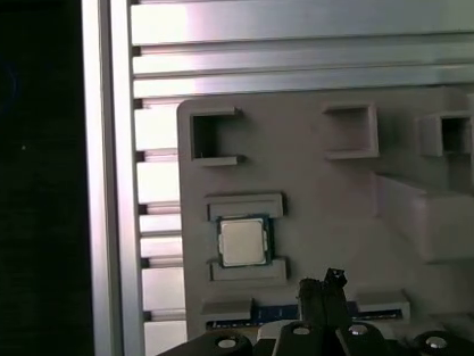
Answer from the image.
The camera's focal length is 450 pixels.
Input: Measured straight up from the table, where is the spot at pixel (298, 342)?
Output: 24.0 centimetres
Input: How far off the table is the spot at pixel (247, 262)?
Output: 2.0 centimetres
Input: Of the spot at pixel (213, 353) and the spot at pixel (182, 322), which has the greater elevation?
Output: The spot at pixel (213, 353)
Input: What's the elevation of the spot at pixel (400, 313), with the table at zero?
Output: 2.9 centimetres
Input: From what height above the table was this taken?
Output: 34.3 centimetres
